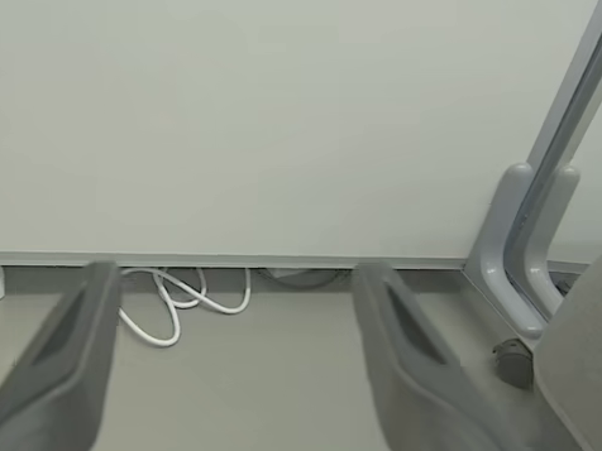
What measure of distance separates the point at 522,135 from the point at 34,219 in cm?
62.5

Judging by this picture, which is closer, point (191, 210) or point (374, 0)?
point (374, 0)

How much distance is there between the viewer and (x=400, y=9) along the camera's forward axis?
0.689m

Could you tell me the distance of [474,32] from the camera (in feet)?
2.393

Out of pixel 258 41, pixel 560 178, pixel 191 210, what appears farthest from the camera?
pixel 560 178

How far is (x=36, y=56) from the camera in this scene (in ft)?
2.003

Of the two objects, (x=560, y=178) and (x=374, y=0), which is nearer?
(x=374, y=0)

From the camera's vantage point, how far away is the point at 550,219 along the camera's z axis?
3.027ft

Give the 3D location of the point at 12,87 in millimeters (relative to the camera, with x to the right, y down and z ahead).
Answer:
(-298, -143, 621)

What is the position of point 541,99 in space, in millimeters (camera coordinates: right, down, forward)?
(304, -160, 807)

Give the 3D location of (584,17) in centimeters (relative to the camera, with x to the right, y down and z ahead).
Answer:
(33.6, -24.8, 75.6)

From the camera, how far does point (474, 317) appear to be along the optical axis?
0.945 meters

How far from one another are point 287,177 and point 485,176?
0.277 meters

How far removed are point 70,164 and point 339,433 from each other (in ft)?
1.419

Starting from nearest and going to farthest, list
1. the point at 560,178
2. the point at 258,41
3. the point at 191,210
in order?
the point at 258,41
the point at 191,210
the point at 560,178

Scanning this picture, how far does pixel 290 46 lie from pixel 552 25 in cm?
31.9

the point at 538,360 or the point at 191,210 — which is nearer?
the point at 538,360

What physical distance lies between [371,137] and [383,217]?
5.06 inches

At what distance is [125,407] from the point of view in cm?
66.5

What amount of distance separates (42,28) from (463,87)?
1.585 feet

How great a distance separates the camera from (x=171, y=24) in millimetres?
631

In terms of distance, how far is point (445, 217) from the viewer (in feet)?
2.883

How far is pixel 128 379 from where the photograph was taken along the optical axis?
0.700 meters
